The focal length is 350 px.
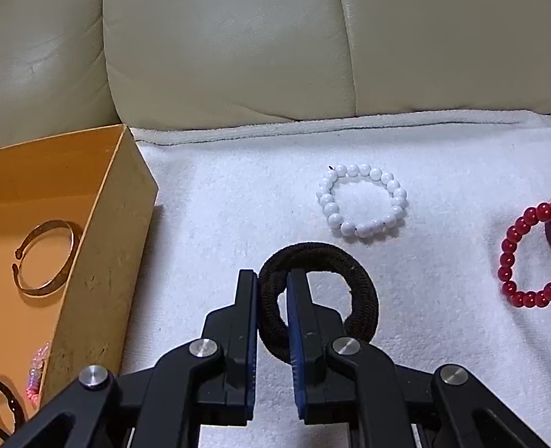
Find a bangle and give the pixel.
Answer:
(46, 257)

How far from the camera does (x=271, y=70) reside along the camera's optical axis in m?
0.279

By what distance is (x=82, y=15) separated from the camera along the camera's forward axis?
0.293m

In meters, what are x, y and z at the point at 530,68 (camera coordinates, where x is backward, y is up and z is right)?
(-0.269, 0.153, 0.268)

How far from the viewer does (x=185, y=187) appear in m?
0.264

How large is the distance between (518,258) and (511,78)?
0.201 m

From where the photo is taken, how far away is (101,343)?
15.7cm

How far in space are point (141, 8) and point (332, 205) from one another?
266 mm

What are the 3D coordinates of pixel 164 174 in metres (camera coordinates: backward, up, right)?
(-0.277, 0.039, -0.091)

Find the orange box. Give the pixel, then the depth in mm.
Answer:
[106, 230], 173 mm

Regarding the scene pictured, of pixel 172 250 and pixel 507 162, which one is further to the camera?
pixel 507 162

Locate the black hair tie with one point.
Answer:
[358, 283]

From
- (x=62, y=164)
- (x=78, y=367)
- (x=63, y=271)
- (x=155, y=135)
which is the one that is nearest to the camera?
(x=78, y=367)

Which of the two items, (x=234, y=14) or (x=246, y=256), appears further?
(x=234, y=14)

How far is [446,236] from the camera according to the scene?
0.692 ft

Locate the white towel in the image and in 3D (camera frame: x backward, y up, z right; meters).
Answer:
[444,302], at (-0.182, -0.047, 0.096)

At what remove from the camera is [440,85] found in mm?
277

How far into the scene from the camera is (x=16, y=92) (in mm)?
293

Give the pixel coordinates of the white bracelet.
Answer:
(361, 201)

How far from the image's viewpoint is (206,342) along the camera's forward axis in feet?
0.273

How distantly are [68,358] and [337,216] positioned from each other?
6.80 inches

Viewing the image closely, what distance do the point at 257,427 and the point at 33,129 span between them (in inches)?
14.36
